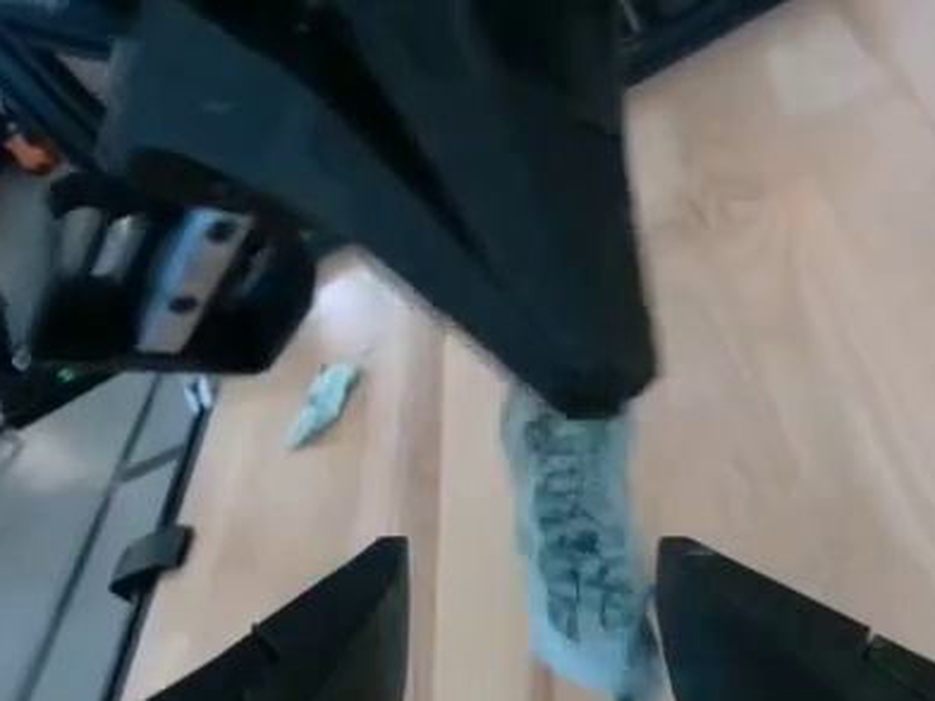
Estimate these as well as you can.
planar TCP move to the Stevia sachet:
Right by 0.2 inches and up by 0.3 inches.
